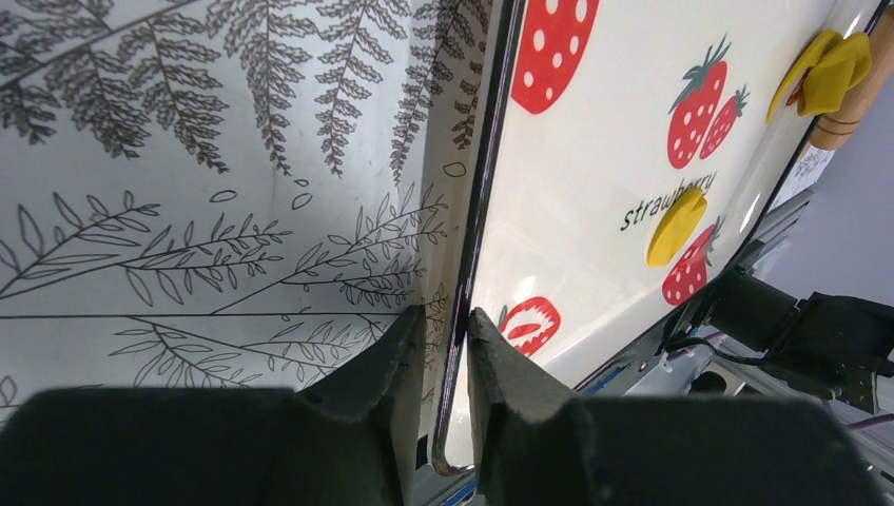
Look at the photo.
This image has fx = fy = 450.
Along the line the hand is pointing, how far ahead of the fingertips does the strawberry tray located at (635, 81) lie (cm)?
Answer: I'd say 7.2 cm.
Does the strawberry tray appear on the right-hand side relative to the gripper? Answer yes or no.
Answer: Yes
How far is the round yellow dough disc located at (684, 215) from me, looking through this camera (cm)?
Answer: Its depth is about 26.4 cm.
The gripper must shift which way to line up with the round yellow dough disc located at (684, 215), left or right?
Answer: Hmm, right.
